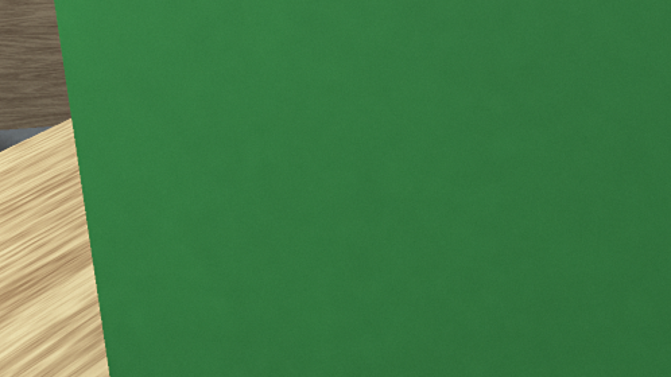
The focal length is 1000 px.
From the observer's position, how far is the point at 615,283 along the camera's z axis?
10.49 inches

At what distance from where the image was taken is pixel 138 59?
1.231ft

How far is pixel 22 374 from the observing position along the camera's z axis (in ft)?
2.450

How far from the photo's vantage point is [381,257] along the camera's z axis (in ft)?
1.065

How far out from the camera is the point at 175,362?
447 mm

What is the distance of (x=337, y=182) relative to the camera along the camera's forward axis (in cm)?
32.5

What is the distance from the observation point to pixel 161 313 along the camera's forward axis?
43.8 centimetres

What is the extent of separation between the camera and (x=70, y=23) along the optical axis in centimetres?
39.7
